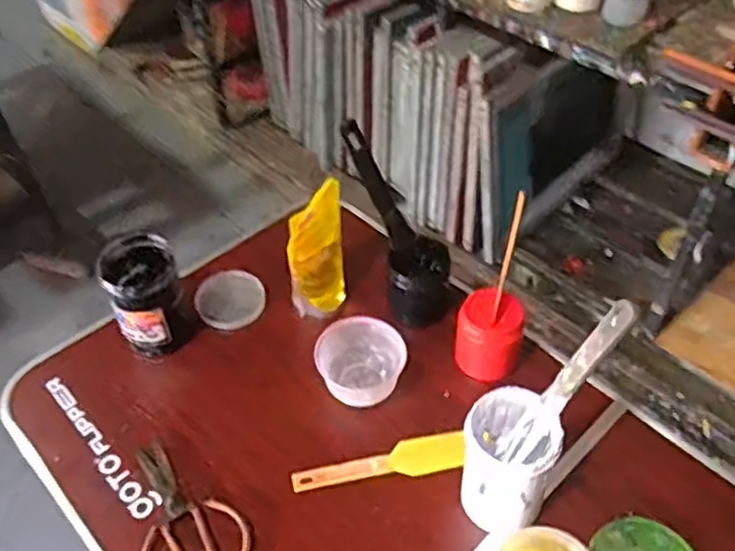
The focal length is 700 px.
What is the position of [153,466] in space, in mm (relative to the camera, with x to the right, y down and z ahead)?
(-259, 231, 845)

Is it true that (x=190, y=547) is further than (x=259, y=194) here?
No

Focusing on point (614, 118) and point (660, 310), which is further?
point (614, 118)

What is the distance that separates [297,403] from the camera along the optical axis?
90.2 centimetres

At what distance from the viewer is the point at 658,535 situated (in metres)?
0.73

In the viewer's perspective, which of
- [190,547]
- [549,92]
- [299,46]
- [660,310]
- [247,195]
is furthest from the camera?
[247,195]

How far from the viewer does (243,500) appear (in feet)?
2.66

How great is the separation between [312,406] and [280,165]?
1.64 m

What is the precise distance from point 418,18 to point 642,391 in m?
1.02

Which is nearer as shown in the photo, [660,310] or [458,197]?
[660,310]

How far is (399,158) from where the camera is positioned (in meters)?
1.91

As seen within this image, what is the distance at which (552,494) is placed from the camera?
31.99 inches

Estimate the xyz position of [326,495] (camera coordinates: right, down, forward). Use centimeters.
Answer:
(-4.8, 25.8, 81.9)

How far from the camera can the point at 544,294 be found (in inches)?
73.63

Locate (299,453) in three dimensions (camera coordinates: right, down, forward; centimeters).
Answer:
(-8.3, 21.7, 85.1)

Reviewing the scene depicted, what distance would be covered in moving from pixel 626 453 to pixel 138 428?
617 millimetres

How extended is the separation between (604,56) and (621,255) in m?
0.72

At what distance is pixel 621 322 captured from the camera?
647 millimetres

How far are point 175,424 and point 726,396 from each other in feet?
4.30

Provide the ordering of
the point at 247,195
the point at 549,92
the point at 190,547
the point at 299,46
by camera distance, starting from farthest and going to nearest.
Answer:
1. the point at 247,195
2. the point at 299,46
3. the point at 549,92
4. the point at 190,547

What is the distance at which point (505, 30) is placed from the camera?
4.921ft

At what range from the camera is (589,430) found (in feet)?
2.87

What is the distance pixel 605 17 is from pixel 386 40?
21.17 inches
